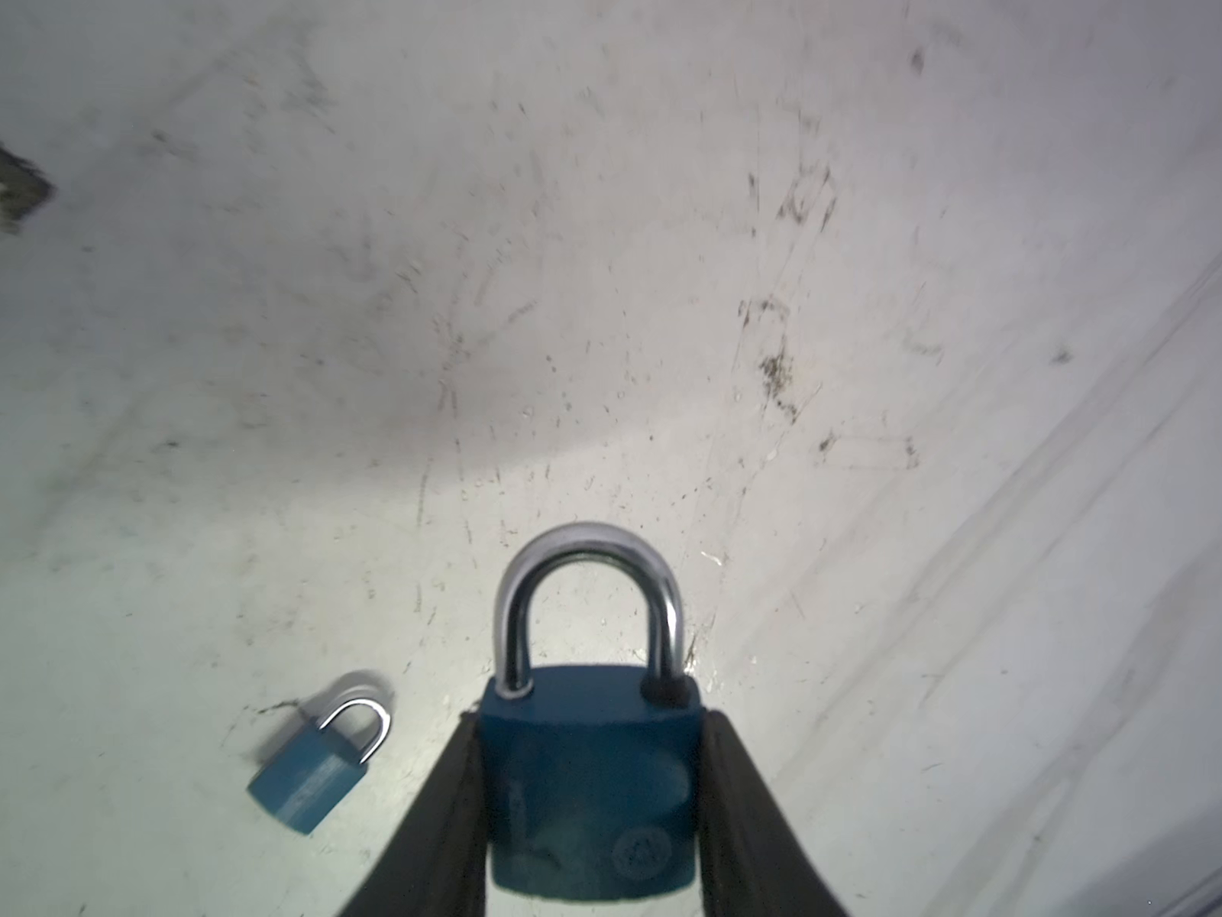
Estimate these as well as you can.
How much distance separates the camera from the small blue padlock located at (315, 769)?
~16cm
